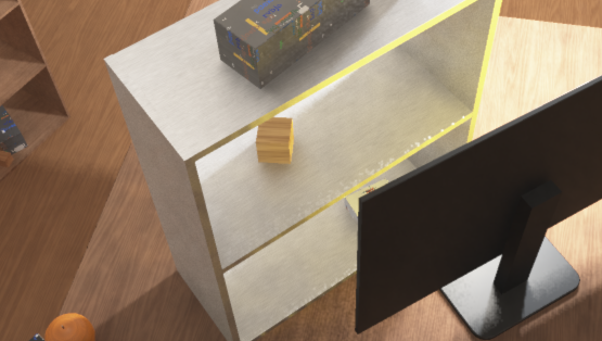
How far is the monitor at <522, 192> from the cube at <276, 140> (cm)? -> 36 cm
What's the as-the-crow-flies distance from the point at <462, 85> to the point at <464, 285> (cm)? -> 36 cm
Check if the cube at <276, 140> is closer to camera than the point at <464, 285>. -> yep
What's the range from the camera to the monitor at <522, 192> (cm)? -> 117 cm
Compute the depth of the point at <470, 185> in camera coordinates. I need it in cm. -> 107 cm
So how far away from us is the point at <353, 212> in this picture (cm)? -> 147 cm
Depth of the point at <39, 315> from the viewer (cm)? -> 221 cm
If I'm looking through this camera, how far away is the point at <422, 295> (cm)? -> 127 cm
